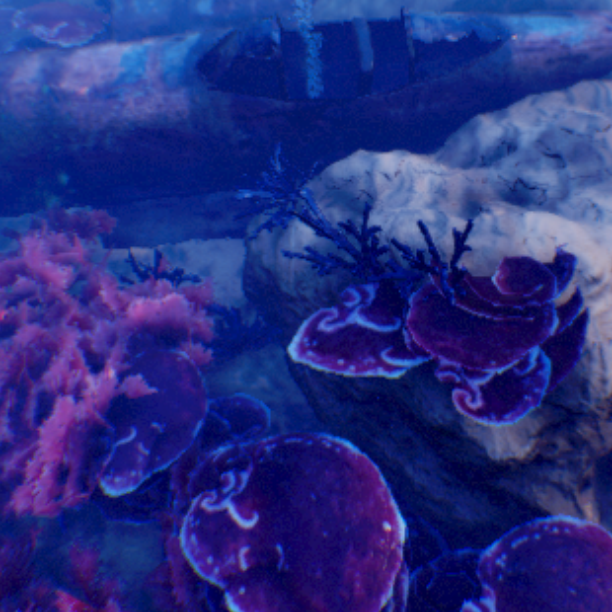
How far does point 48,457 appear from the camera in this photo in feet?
14.2

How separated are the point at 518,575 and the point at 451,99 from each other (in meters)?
3.58

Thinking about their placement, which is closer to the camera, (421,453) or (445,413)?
(445,413)

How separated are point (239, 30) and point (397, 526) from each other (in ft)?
12.3

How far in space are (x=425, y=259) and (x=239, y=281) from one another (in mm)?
2881

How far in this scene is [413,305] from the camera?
3.39m

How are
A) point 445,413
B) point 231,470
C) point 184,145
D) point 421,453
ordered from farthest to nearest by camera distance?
point 184,145
point 421,453
point 231,470
point 445,413

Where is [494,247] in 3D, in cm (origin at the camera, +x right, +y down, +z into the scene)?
(109, -34, 351)

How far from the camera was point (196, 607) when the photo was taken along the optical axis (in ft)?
12.7

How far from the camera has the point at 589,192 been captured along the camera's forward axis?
3769mm

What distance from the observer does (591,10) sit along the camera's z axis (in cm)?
491

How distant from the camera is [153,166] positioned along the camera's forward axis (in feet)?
18.7

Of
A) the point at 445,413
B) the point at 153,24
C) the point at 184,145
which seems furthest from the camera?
the point at 153,24

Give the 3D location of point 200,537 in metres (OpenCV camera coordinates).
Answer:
(-0.49, 1.12, 3.62)

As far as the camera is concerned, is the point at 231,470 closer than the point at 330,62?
Yes

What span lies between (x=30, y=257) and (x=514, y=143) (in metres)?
4.04

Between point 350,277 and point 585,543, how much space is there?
201 cm

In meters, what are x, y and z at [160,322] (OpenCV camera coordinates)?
(-1.05, 0.07, 5.18)

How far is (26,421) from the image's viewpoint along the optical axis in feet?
15.3

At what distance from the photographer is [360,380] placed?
4240 mm

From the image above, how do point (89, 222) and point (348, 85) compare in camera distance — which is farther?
point (89, 222)

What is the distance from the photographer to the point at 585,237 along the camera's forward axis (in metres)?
3.47

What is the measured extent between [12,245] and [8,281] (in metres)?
0.95
